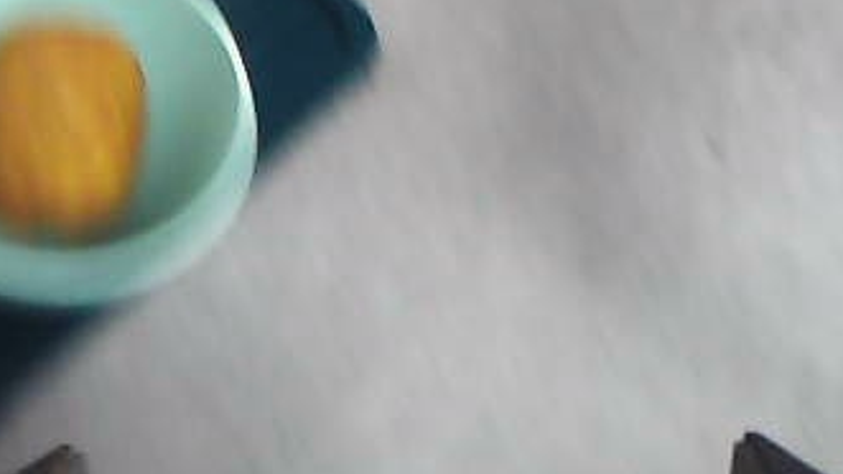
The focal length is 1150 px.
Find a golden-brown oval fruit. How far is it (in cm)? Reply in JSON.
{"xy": [52, 123], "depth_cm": 34.9}
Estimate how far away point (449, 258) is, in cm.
44.1
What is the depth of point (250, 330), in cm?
39.8
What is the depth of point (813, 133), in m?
0.552
